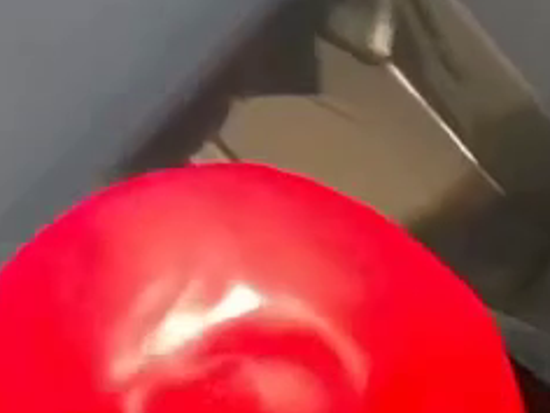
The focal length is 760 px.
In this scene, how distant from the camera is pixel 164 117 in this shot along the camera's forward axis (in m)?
0.197

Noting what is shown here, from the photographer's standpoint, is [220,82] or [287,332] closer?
[287,332]

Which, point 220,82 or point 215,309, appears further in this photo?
point 220,82

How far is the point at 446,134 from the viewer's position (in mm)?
216

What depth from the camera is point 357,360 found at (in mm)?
67

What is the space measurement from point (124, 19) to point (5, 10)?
0.096 ft

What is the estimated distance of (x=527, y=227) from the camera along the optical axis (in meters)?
0.231

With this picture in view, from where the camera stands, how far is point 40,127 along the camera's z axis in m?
0.191

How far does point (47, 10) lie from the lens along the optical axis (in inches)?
7.11

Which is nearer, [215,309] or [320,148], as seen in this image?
[215,309]

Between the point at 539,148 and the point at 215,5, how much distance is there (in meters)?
0.100

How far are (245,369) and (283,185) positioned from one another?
2.3 centimetres

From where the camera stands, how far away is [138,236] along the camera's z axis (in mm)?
72

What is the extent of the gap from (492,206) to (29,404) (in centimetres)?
18.3

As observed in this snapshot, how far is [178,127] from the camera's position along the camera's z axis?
199 mm

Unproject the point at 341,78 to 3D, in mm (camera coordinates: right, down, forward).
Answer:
(16, -34, 203)

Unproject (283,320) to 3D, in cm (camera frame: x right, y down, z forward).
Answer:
(0.0, 1.0, 6.7)

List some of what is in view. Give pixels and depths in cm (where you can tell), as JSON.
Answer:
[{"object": "clear tub", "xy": [516, 145]}, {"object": "red tomato", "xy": [236, 381], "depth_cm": 6.3}]
